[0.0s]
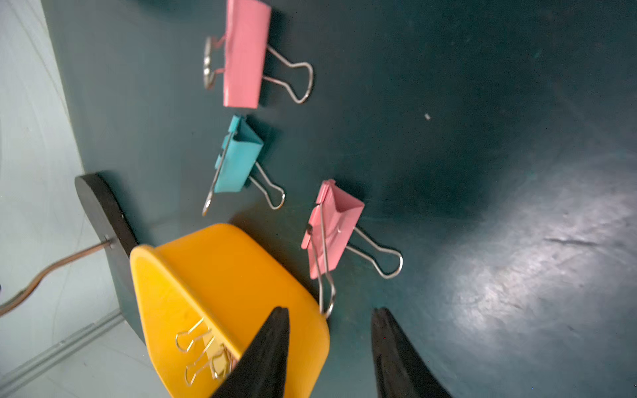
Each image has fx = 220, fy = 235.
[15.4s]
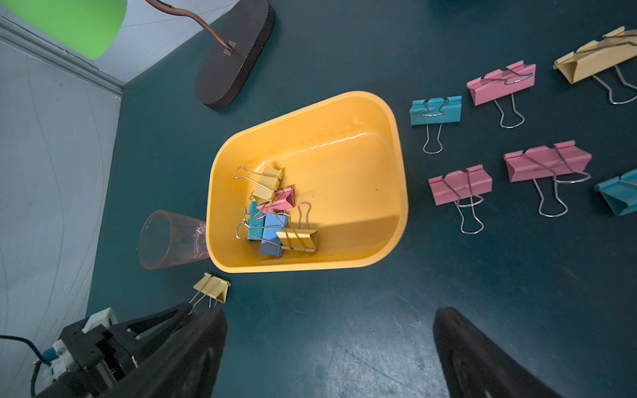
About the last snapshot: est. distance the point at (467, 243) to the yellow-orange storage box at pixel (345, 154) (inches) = 7
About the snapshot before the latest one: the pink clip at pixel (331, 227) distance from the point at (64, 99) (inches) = 19
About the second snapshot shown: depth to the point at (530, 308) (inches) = 8
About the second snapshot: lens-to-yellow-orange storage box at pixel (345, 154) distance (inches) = 12
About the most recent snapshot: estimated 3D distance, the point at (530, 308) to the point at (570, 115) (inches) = 7
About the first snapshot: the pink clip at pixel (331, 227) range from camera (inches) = 5
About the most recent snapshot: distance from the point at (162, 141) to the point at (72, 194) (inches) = 10
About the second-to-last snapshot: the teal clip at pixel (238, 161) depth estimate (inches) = 6
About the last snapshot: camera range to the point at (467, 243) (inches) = 9
